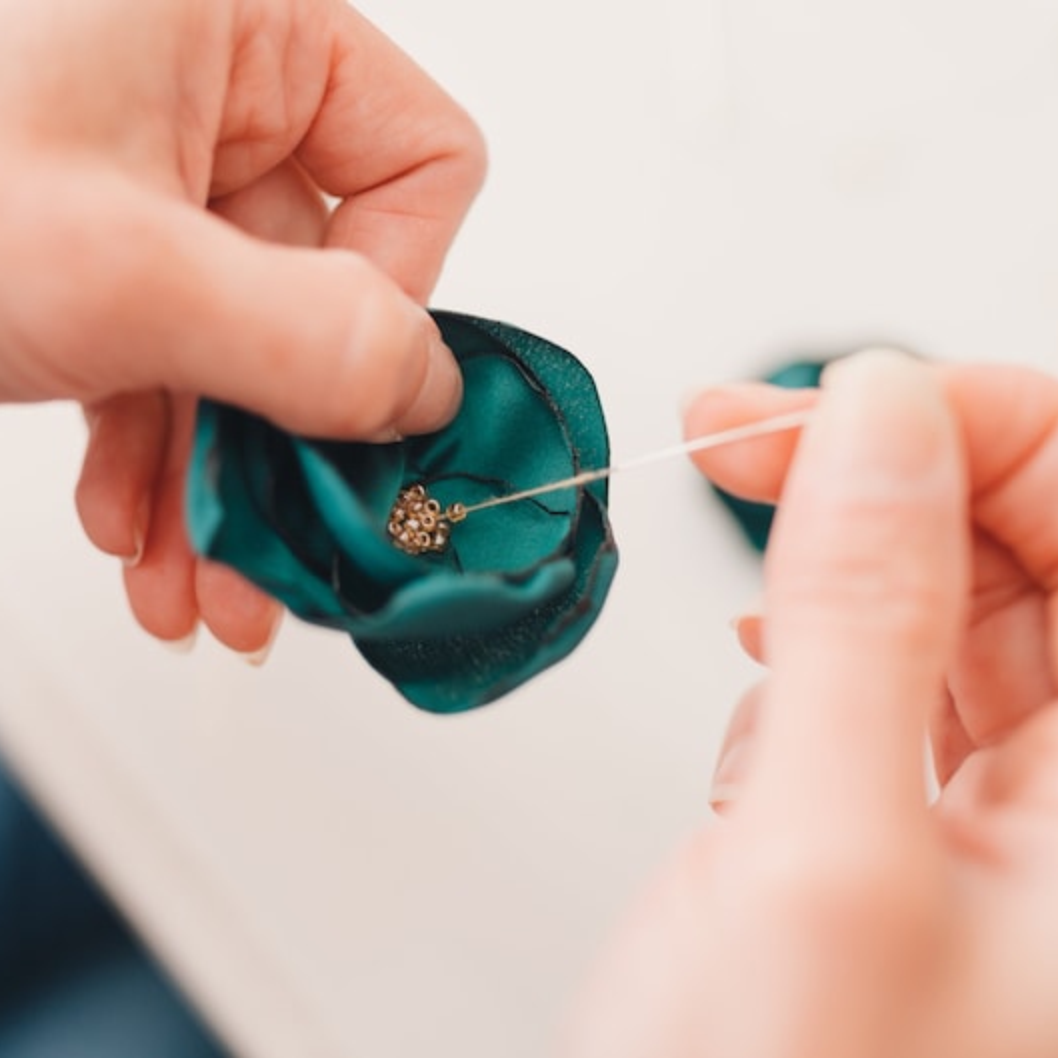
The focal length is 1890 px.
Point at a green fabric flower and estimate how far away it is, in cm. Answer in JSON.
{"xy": [485, 561], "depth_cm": 25.4}
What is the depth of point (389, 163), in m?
0.306
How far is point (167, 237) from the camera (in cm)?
22.2
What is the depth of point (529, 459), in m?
0.257
